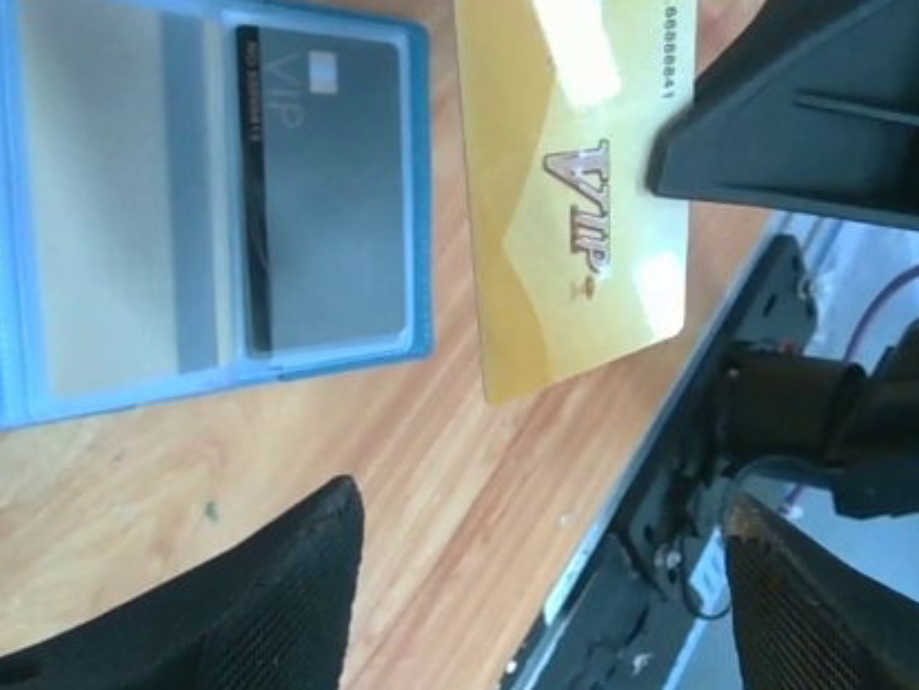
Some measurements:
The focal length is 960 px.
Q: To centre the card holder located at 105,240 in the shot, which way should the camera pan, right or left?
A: Left.
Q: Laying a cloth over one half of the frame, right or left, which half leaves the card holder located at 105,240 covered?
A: Left.
